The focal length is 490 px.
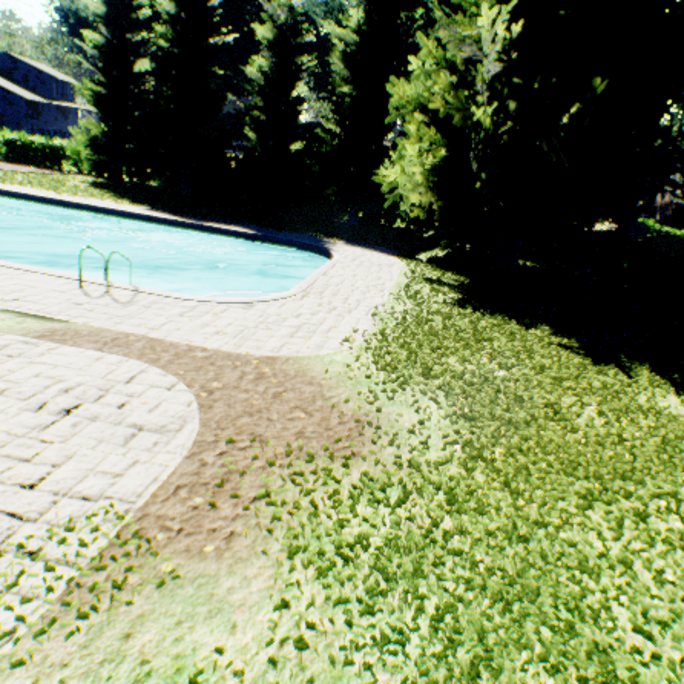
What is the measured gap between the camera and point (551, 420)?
27.8 feet

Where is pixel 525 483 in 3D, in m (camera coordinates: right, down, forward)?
(2.51, 1.91, 6.60)

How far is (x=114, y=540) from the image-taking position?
5156mm

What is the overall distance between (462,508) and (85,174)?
118 feet

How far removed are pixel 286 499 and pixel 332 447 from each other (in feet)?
4.24

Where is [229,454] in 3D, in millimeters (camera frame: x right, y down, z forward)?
(-1417, 1434, 6667)

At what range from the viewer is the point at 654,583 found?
5.22m

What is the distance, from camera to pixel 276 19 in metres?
26.3

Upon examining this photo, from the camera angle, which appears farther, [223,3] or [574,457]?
[223,3]

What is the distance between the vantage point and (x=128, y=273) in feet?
72.6

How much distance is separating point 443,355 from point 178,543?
6929 mm

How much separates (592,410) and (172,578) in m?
7.60

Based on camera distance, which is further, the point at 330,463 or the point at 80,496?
the point at 330,463

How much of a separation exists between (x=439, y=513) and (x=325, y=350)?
498 centimetres

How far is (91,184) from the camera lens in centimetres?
2917

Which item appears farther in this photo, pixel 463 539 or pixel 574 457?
pixel 574 457

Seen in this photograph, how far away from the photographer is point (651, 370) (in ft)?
37.3

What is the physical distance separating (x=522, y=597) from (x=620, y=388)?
6.99 meters

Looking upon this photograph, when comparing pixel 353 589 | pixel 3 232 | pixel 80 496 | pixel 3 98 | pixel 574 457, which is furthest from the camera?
pixel 3 98

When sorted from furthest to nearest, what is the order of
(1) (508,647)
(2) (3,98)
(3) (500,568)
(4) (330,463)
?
(2) (3,98), (4) (330,463), (3) (500,568), (1) (508,647)

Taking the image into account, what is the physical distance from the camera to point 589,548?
566cm

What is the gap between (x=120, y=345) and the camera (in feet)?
30.8

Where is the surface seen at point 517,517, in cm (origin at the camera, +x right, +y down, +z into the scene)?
(218, 214, 602)
